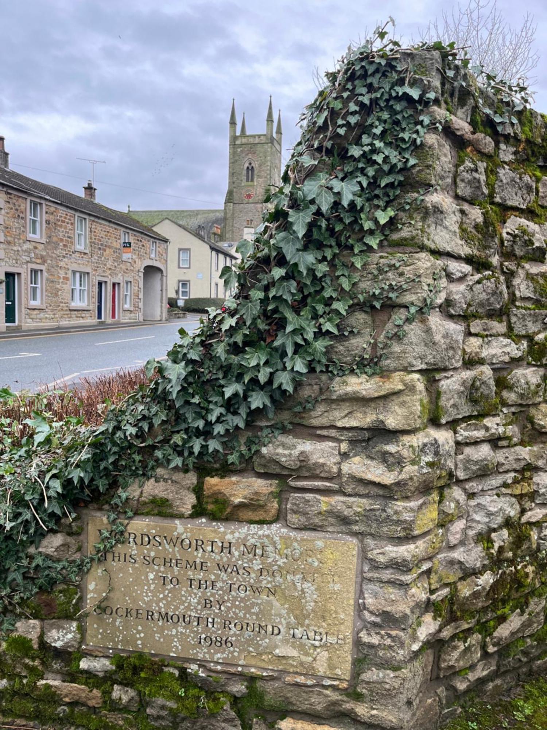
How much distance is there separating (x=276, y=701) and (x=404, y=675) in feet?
2.15

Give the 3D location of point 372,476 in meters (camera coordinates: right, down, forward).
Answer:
(0.47, 0.52, 2.80)

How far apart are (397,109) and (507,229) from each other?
3.35 feet

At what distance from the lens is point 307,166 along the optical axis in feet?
9.70

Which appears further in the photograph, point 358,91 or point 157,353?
point 157,353

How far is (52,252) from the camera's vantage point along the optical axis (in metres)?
24.1

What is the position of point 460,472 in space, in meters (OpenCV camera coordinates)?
(0.97, 0.56, 3.11)

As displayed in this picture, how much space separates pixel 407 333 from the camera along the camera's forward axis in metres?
2.82

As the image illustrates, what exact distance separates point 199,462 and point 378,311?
117cm

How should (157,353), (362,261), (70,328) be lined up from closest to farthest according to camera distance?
(362,261)
(157,353)
(70,328)

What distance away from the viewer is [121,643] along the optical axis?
124 inches

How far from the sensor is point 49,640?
3176 millimetres

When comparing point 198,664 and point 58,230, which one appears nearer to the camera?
point 198,664

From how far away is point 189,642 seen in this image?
121 inches

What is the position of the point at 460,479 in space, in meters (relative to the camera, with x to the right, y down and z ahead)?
(0.98, 0.60, 3.14)

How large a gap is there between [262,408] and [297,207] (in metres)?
0.99

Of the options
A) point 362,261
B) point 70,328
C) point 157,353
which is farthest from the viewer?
point 70,328

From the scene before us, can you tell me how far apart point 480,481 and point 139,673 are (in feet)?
6.81

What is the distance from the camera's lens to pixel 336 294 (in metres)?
2.88

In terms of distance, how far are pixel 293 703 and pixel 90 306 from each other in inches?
1016

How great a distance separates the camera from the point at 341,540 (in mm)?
2871

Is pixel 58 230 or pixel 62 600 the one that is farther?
pixel 58 230

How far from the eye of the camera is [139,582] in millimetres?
3125
